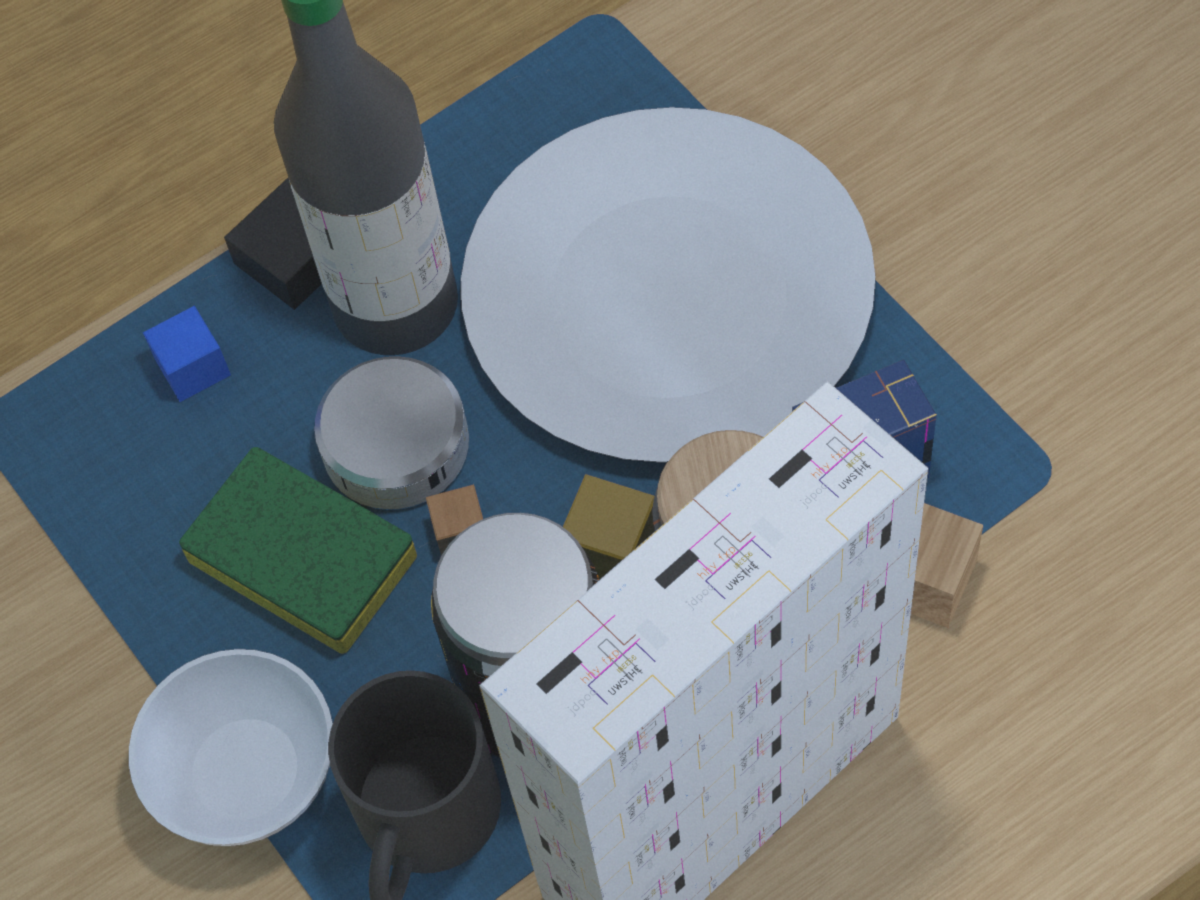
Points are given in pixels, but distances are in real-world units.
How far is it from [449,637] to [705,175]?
398mm

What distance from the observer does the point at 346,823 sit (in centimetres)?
128.1

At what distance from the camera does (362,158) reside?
4.081ft

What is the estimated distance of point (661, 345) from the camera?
1.400 m

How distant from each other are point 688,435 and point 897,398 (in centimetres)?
13.0

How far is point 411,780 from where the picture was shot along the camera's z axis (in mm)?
1286

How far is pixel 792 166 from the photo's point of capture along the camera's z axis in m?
1.434

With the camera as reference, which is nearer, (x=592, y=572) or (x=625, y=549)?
(x=592, y=572)

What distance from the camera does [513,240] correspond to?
1.428 m

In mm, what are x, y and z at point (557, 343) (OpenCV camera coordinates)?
(-25, -62, 1404)

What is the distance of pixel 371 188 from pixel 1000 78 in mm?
436

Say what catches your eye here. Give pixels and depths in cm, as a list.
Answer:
- box (718, 666): 100.2 cm
- cube (453, 513): 133.2 cm

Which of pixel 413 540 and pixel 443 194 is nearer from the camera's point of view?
pixel 413 540

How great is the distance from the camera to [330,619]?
4.296 ft

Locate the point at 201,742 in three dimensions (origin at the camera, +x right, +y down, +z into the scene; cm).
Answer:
(-21.7, 15.9, 130.3)

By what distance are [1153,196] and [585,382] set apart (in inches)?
14.16

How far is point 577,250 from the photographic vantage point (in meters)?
1.434

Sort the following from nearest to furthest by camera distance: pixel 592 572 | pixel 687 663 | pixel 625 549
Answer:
pixel 687 663 → pixel 592 572 → pixel 625 549
